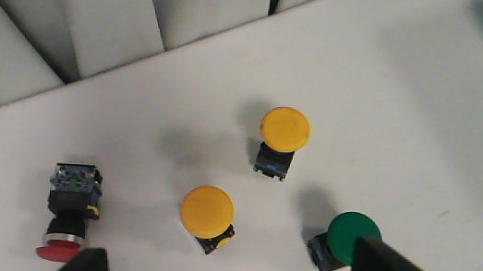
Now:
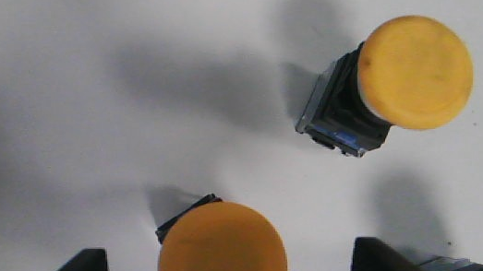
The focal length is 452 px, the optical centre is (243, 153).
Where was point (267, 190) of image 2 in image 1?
[240, 201]
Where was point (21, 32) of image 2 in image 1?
[116, 134]
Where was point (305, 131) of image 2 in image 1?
[256, 168]
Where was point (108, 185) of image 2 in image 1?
[159, 203]
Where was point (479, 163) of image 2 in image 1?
[358, 180]
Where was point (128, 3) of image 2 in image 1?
[167, 116]
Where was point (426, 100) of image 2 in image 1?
[289, 139]
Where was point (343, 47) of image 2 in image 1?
hidden
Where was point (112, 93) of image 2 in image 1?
[159, 159]
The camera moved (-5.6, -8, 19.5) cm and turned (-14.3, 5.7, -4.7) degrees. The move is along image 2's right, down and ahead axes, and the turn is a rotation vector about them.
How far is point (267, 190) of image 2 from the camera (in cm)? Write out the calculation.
Match in image 1: (240, 201)
Lens distortion: small
Corrected for the turn = (240, 201) rotated by (14.3, -5.7, 4.7) degrees = (195, 85)
Parallax in y = 85 - 190 = -105 px
Pixels from centre = 85 - 153 = -68 px
Depth = (focal length · move down - pixels from centre · move ahead) / parallax = (452 · (-8) - (-68) · 19.5) / (-105) = (-3616 - (-1326)) / (-105) = -2290 / (-105) = 21.8 cm
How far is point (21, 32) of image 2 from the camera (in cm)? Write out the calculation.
Match in image 1: (116, 134)
Lens distortion: small
Corrected for the turn = (116, 134) rotated by (14.3, -5.7, 4.7) degrees = (65, 1)
Parallax in x = 65 - 21 = 44 px
Pixels from centre = 65 - 243 = -178 px
Depth = (focal length · move right - pixels from centre · move ahead) / parallax = (452 · (-5.6) - (-178) · 19.5) / 44 = (-2531.2 - (-3471)) / 44 = 939.8 / 44 = 21.4 cm
